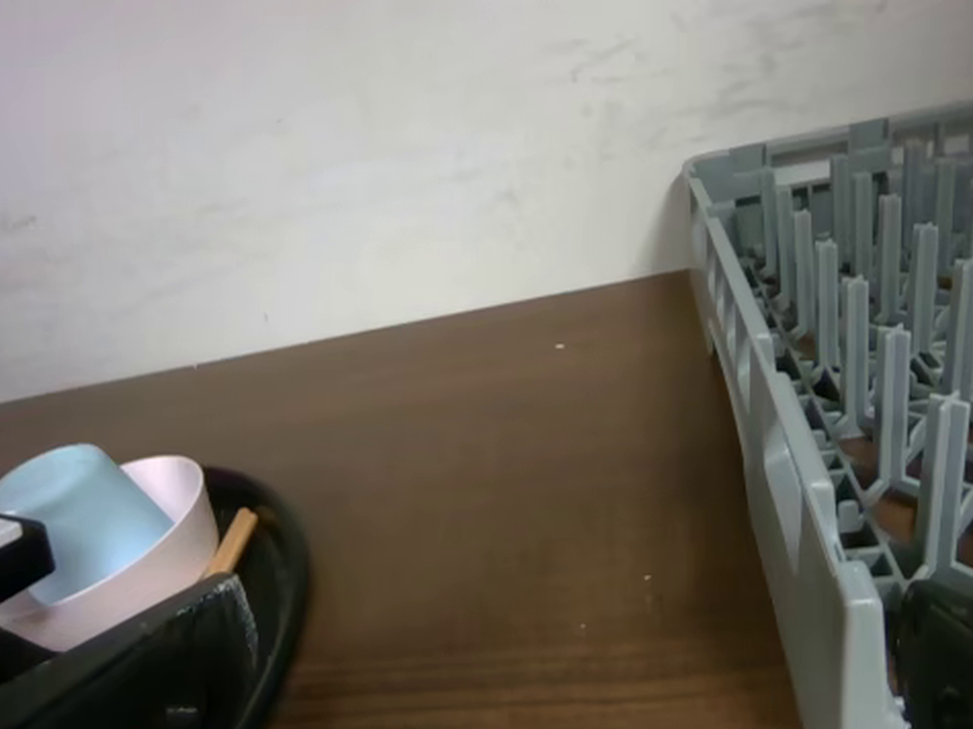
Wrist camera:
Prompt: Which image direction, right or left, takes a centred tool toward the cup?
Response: left

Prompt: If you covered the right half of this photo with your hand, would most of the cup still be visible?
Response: yes

